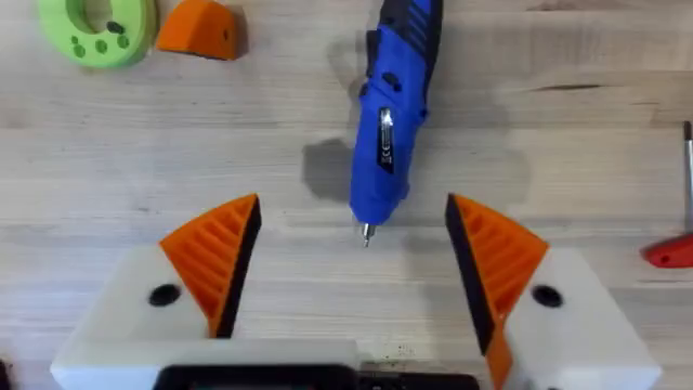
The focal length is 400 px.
Q: Let me know the depth of the screwdriver located at <391, 119>.
A: It's roughly 29.5 cm from the lens.
Q: depth of the spot at <369, 164>
A: The camera is 30.5 cm from the spot at <369, 164>.
Q: Work out how far the spot at <665, 213> is from the camera's viewpoint.
A: It's roughly 34.6 cm from the lens.
